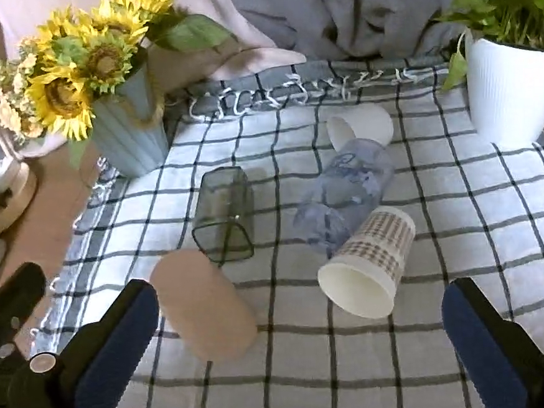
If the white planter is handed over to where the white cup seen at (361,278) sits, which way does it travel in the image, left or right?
left
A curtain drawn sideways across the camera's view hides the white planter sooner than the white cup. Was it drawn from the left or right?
right
